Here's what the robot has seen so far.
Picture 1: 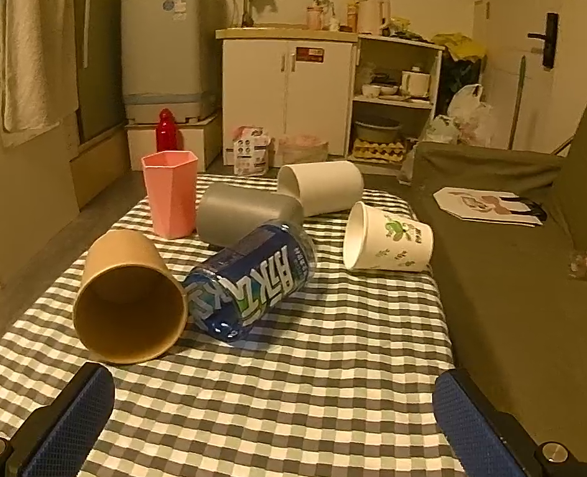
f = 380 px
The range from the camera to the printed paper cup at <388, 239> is 37.2 cm.
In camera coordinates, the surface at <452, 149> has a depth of 117.3 cm.
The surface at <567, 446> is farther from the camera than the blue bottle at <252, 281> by 10.4 cm.
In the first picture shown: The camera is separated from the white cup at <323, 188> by 48.7 cm.
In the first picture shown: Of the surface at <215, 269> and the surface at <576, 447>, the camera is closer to the surface at <215, 269>.
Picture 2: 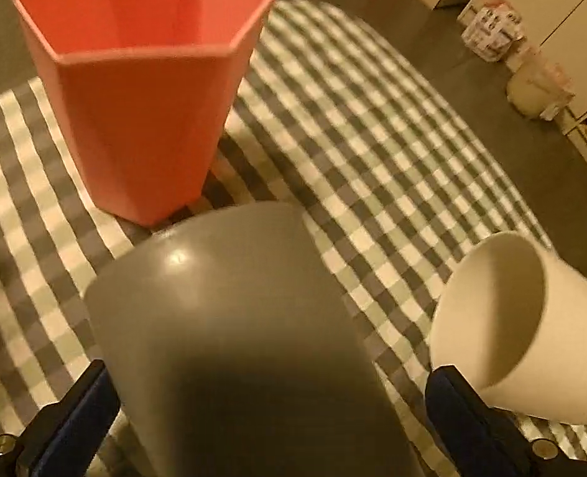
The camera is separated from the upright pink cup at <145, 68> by 7.1 cm.
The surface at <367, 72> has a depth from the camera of 22.6 cm.
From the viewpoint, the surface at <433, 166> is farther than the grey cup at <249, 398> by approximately 14.1 cm.
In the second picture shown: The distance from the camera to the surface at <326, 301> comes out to 8.6 cm.
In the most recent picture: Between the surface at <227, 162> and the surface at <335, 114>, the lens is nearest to the surface at <227, 162>.
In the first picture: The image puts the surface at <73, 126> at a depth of 153.2 cm.
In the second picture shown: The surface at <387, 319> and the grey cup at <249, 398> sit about 10.6 cm from each other.
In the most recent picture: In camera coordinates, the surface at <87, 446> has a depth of 7.6 cm.
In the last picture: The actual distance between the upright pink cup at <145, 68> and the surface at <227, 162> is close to 9.7 cm.
